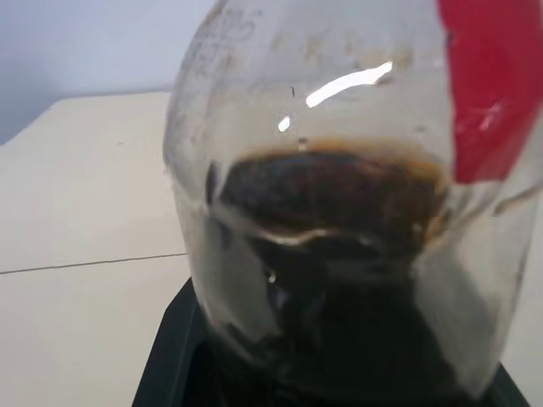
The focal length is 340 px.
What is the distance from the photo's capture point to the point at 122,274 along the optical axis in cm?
24.0

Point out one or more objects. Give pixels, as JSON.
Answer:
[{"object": "drink", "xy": [339, 280]}]

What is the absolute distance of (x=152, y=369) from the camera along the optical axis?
6.1 centimetres

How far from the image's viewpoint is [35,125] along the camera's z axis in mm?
520

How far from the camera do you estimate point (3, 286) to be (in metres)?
0.242

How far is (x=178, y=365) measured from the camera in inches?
2.43

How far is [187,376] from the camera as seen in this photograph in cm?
6.0

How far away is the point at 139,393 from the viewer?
0.057 meters

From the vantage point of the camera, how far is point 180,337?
65 mm
